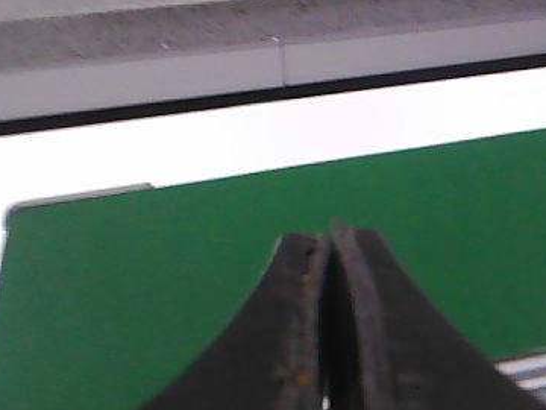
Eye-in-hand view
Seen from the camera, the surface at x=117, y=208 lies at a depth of 41.9 cm.
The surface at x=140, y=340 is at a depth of 34.8 cm.
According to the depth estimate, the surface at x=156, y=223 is 40.8 cm from the camera.
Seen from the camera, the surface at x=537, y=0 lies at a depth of 58.2 cm.
